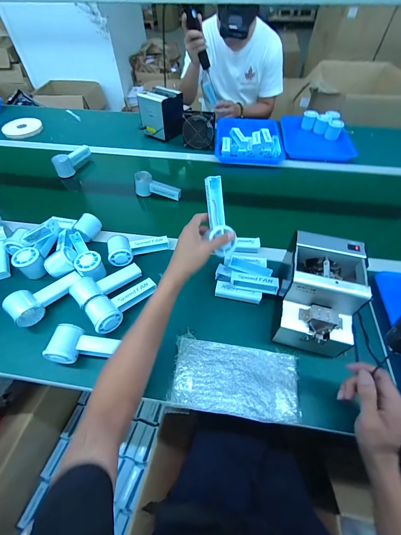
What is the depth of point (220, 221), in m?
0.46
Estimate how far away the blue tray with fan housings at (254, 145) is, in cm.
95.5
